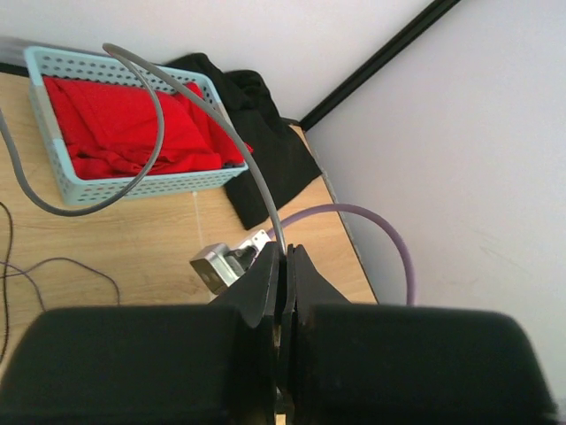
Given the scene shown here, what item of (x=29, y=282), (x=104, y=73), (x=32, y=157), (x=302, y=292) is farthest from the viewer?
(x=104, y=73)

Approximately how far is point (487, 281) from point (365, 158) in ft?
1.29

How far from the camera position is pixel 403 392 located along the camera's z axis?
0.03 meters

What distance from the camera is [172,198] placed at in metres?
0.58

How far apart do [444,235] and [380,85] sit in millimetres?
395

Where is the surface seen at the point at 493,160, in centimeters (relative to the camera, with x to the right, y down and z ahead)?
(42.9, -10.2, 69.5)

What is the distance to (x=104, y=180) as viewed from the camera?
431 mm

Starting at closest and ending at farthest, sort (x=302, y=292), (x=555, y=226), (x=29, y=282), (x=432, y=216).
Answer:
(x=302, y=292) < (x=29, y=282) < (x=555, y=226) < (x=432, y=216)

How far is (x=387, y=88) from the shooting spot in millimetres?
849

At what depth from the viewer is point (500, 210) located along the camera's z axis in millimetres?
688

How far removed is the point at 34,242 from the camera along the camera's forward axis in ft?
1.39

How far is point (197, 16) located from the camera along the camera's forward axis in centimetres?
57.3

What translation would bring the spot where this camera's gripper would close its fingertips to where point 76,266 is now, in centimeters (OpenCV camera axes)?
(-25.7, 5.3, 29.2)

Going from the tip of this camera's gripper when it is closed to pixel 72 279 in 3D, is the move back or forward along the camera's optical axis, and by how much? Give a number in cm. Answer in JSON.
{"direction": "forward", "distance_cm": 28.3}

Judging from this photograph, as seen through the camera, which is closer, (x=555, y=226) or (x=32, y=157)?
(x=32, y=157)

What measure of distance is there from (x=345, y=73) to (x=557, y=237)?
23.03 inches

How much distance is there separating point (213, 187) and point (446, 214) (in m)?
0.51

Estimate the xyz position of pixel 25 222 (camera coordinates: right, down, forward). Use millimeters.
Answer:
(-318, 14, 427)

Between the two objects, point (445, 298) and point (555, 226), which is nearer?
point (555, 226)

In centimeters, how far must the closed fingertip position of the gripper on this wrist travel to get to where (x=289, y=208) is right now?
61.5

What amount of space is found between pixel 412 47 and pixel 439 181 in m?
0.32

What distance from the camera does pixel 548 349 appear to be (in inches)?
25.31

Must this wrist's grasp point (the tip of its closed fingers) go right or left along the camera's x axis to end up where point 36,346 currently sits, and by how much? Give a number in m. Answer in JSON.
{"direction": "left", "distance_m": 0.017}

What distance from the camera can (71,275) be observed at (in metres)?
0.43

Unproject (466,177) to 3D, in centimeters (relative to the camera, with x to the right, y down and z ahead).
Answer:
(39.2, -7.2, 73.1)

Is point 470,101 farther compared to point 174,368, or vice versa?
point 470,101

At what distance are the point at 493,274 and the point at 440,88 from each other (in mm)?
411
